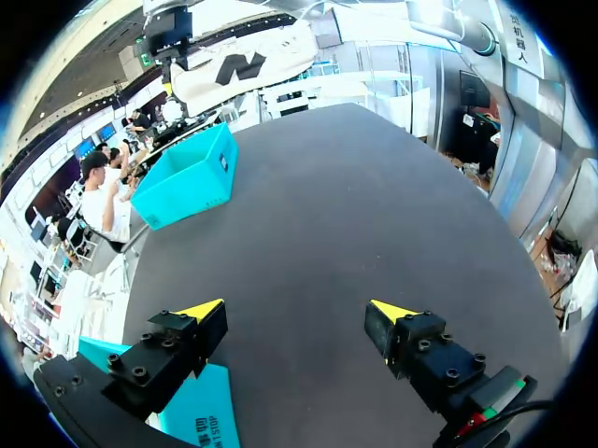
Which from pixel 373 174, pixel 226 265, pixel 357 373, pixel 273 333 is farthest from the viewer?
pixel 373 174

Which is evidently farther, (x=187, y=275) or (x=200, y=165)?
(x=200, y=165)

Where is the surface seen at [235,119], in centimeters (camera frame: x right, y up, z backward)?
(-81.3, 144.4, -225.3)

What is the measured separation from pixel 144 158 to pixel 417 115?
3.102 meters

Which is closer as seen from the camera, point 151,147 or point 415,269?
point 415,269

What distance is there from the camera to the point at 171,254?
1.423 feet

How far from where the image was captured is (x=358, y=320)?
0.834 feet

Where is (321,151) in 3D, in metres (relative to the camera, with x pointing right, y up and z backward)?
(0.077, 0.241, -0.585)

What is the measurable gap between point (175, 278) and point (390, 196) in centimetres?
51.6

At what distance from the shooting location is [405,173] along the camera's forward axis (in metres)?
0.439

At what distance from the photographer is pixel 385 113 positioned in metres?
1.790

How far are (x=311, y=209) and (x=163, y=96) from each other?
23.203ft

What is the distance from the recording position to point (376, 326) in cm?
9.2

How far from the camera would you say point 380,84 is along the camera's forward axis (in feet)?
7.592

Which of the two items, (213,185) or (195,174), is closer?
(195,174)

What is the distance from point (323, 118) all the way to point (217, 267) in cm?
78.1

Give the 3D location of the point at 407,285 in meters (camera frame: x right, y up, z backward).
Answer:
(0.174, -0.089, -0.267)

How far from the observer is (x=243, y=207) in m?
0.482

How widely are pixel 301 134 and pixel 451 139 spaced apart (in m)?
1.876

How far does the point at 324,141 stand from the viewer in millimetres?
628

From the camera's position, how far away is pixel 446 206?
341 mm

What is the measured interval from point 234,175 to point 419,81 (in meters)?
2.606

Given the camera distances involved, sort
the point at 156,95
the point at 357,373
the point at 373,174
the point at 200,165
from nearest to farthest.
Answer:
the point at 357,373 < the point at 200,165 < the point at 373,174 < the point at 156,95
